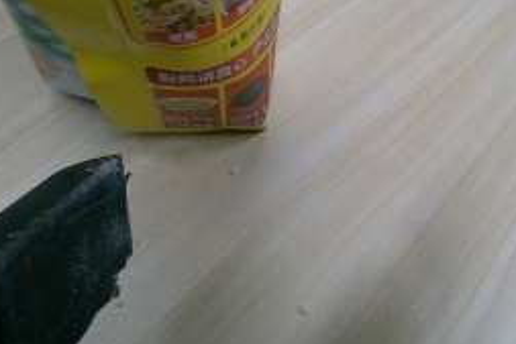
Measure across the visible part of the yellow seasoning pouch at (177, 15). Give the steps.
True size ≈ 6.2 cm
Endpoints: (11, 15), (278, 15)
Size in pixels = 278 − 11 = 267 px
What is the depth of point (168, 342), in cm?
11.5
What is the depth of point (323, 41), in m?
0.179
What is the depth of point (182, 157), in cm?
14.4
